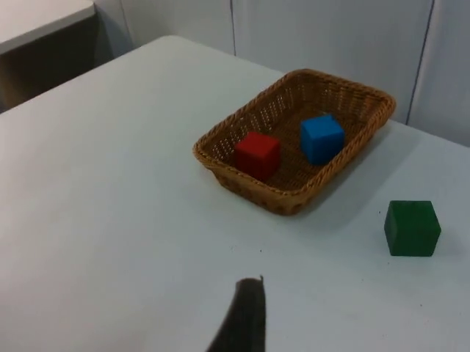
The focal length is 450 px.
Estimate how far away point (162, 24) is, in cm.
110.2
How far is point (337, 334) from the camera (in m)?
0.485
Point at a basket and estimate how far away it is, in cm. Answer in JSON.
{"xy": [305, 94], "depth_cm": 78.8}
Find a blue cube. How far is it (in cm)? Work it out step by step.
Position in the image: (322, 135)
Endpoints: (301, 140), (344, 140)
Apparent span = 344 - 301 = 43 px
Actual span ≈ 6.4 cm
Depth = focal length · actual span / apparent span = 450 · 6.4 / 43 = 67.0 cm
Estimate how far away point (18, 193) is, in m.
0.688
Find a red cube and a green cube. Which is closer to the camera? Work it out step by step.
Red cube: at (258, 152), depth ≈ 62.9 cm
Green cube: at (412, 224), depth ≈ 52.7 cm
Compare the depths: 52.7 < 62.9
Closer to the camera: green cube
